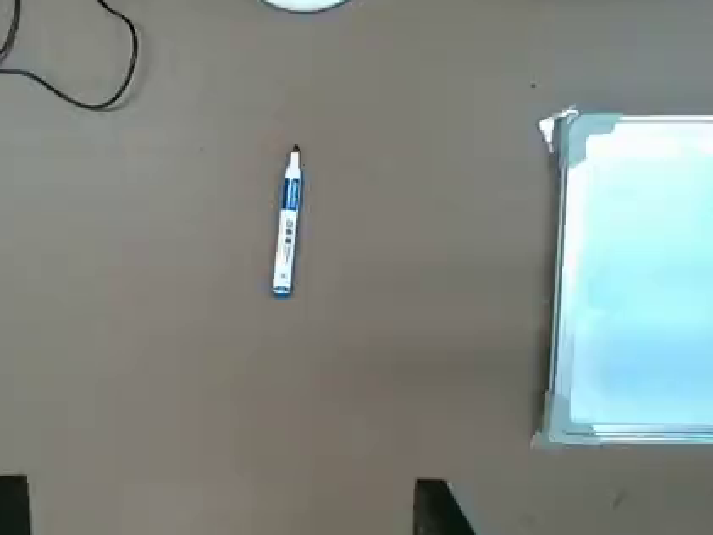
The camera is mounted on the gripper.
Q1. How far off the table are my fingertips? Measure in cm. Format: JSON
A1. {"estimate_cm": 45.0}

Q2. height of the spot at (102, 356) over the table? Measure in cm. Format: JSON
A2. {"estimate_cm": 0.0}

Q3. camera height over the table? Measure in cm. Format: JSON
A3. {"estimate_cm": 59.9}

